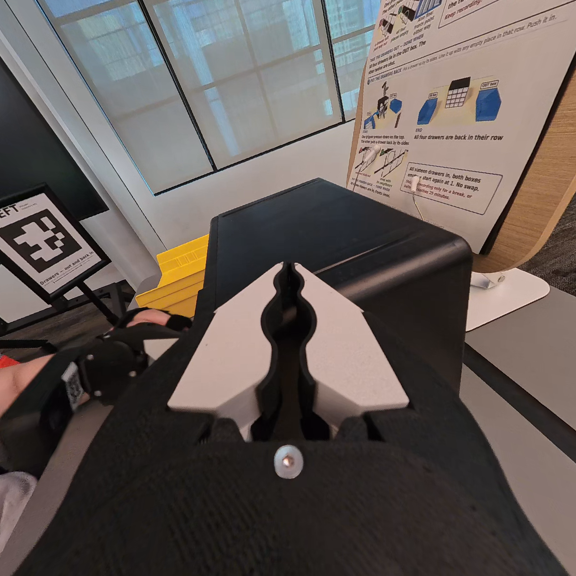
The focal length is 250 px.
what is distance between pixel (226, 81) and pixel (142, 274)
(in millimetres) roughly 2124 millimetres
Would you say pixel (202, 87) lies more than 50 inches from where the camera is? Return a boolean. true
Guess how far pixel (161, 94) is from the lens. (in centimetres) roughly 236.5 centimetres
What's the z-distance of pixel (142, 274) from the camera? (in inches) roughly 110.0 inches
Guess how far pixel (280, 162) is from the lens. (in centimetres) roughly 282.2 centimetres
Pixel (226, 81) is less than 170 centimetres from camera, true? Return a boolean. false
